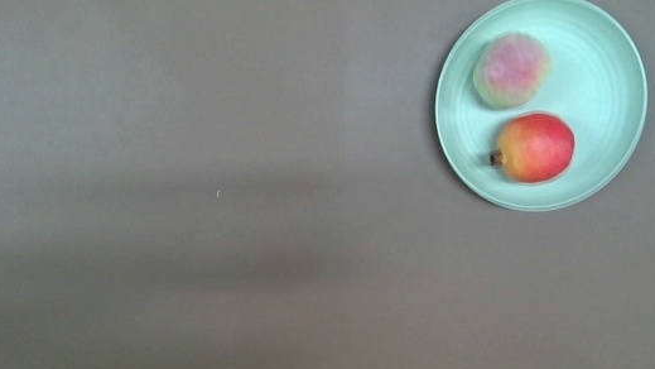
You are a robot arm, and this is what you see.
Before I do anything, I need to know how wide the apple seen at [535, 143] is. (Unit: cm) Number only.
8
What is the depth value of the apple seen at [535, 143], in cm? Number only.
49
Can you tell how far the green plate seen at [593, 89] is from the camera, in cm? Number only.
54
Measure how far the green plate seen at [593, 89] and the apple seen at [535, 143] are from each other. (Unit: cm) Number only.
12
